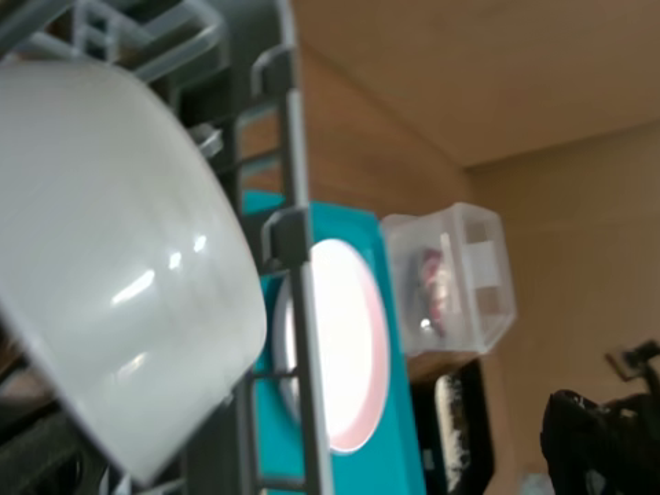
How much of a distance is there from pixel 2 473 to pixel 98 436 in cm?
2.5

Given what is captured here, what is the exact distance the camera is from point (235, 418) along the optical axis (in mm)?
225

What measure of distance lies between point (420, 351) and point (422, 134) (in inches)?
17.17

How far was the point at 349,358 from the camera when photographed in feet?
1.42

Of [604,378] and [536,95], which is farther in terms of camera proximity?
[604,378]

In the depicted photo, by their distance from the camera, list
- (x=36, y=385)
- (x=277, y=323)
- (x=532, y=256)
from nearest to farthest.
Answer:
1. (x=36, y=385)
2. (x=277, y=323)
3. (x=532, y=256)

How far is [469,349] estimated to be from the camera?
52.5cm

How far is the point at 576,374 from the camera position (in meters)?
1.09

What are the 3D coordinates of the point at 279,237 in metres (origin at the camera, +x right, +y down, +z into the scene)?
(-0.026, -0.005, 0.232)

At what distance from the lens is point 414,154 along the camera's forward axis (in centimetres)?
77.9

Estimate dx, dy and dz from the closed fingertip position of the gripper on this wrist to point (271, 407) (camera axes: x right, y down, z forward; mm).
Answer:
(-43, 85, 237)

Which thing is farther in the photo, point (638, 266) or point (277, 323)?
point (638, 266)

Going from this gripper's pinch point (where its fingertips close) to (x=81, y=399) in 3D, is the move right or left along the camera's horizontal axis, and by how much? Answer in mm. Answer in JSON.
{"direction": "left", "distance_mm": 47}

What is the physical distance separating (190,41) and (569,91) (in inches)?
26.39

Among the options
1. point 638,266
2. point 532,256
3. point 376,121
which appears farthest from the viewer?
point 532,256

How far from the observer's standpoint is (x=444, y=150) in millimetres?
978

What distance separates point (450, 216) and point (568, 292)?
754 millimetres

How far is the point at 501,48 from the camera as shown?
0.55 metres

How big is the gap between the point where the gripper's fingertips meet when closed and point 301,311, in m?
0.12

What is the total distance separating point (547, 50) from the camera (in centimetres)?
56.7

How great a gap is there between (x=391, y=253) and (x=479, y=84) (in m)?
0.29

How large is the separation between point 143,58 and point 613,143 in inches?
44.69

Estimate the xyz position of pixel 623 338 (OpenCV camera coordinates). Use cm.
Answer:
(69.3, 21.6, 104.2)

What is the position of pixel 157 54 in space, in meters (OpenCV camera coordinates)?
(-0.101, -0.113, 0.260)

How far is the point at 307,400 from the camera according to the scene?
0.681ft

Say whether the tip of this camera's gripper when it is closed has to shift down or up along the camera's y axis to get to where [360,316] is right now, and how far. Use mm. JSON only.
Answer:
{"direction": "down", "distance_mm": 38}
